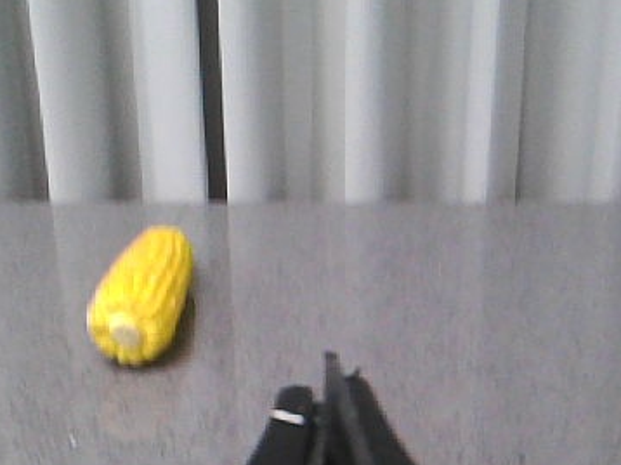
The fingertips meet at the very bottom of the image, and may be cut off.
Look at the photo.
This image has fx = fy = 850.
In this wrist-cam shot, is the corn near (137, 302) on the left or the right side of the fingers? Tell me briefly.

Measured against the claw, the corn near (137, 302) lies left.

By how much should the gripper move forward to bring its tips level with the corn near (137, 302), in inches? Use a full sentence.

In the pointing direction, the distance still to close between the jaws and the corn near (137, 302) is 13.7 in.

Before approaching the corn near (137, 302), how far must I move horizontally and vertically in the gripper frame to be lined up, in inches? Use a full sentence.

Move the gripper 4.2 in to the left and 6.0 in down.

